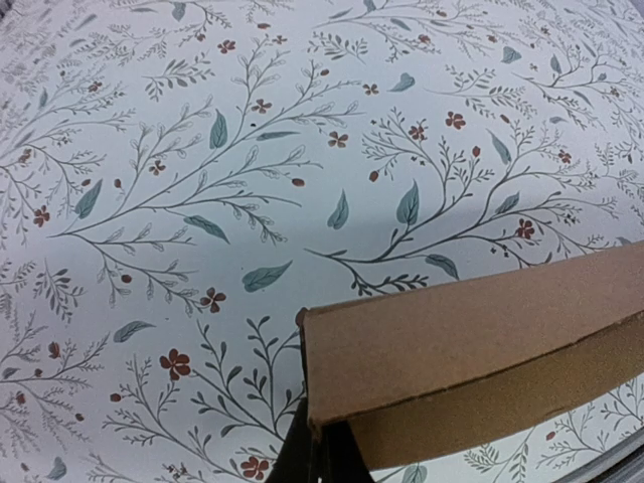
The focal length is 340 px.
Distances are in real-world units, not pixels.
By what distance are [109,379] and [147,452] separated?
0.171 ft

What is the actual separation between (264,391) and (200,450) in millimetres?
56

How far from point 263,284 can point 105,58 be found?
27.2cm

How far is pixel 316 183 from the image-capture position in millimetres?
219

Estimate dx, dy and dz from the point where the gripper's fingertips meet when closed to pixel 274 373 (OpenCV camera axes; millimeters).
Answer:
(-26, 26, 91)

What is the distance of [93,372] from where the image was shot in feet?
0.587

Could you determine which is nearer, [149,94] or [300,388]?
[300,388]

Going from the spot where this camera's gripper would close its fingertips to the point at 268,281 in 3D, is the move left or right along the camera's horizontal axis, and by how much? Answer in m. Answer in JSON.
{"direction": "left", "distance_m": 0.030}

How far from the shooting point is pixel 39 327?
18.5 cm

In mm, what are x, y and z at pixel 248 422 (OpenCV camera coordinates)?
(-41, 107, 175)

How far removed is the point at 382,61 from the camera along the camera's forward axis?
25.3cm

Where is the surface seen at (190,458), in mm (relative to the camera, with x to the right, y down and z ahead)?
(-77, 133, 167)

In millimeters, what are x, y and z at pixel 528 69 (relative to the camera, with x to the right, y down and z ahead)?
(202, -160, 260)

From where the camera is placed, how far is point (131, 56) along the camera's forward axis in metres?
0.257

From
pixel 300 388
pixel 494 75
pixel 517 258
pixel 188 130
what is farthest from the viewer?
pixel 494 75

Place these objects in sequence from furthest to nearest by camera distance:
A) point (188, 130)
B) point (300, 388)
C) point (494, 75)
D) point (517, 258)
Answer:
point (494, 75), point (188, 130), point (517, 258), point (300, 388)

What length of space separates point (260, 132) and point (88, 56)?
0.223 m

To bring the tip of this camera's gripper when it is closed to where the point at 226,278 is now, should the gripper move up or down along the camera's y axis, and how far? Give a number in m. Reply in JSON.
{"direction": "up", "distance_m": 0.028}

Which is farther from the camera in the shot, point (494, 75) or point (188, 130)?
point (494, 75)

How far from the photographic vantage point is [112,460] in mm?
162

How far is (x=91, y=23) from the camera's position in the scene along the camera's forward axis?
10.95 inches

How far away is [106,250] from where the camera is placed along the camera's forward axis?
20.4cm

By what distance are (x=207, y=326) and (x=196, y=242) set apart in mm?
53

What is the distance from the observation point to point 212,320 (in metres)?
0.192

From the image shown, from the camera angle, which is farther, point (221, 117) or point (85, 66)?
point (85, 66)

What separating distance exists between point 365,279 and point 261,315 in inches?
2.56

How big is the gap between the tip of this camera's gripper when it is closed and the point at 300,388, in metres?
0.096
